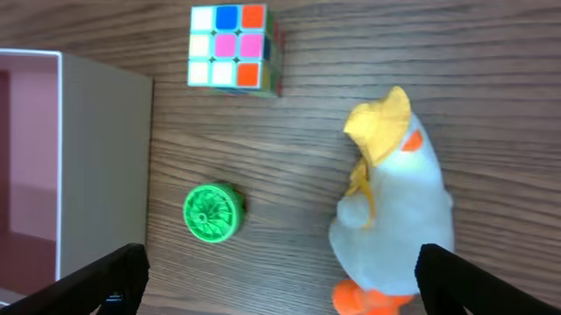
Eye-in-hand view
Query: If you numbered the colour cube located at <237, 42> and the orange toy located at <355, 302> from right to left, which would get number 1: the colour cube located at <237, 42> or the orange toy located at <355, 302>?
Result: The orange toy.
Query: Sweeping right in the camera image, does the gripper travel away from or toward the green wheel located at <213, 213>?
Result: Away from.
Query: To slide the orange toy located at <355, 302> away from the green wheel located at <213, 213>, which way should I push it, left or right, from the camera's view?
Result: Right.
